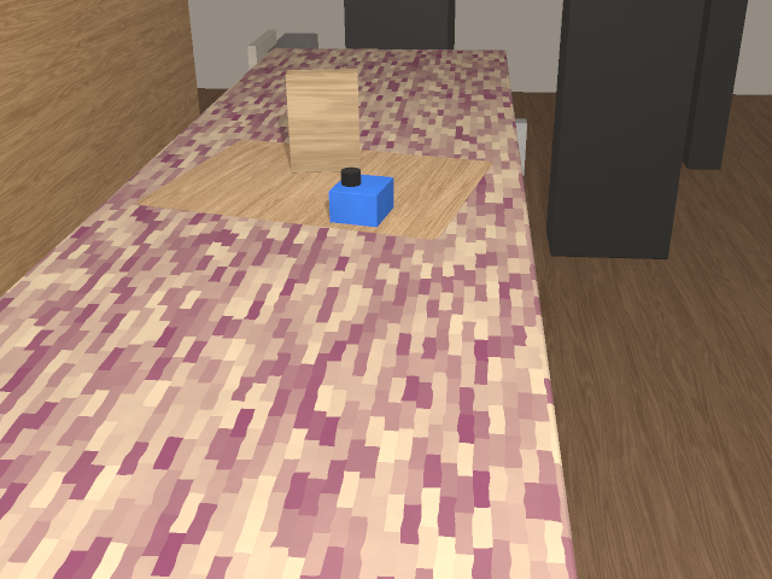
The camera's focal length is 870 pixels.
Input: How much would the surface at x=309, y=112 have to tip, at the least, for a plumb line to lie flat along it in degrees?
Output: 0
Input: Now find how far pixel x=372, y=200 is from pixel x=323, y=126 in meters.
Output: 0.209
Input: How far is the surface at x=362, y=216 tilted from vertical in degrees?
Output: 0
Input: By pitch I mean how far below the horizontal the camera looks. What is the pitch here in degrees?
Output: 26
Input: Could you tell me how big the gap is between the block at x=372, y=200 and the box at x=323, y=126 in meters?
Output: 0.120
